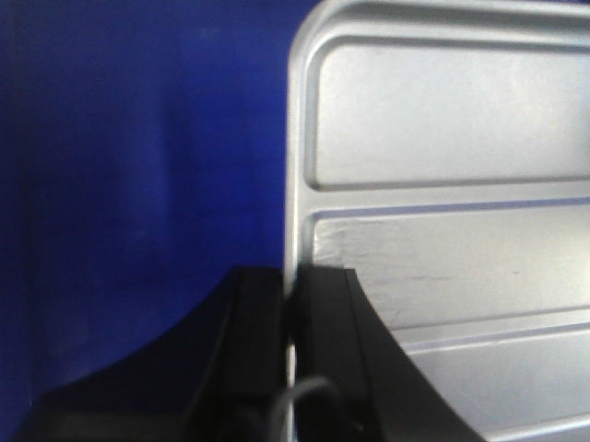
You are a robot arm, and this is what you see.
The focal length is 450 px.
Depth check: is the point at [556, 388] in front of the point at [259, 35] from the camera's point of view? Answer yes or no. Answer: yes
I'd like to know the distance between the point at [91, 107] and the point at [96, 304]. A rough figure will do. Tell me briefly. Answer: ~12cm
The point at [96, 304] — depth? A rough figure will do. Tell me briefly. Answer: Approximately 25cm.
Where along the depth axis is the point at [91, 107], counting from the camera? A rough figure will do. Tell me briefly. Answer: About 28cm.
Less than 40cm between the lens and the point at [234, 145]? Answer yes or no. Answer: yes
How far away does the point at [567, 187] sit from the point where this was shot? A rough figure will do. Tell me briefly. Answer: Around 16cm.
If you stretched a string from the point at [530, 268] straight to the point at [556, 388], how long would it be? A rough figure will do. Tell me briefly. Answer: Roughly 5cm in a straight line.
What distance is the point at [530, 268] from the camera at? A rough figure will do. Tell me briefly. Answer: Close to 16cm.
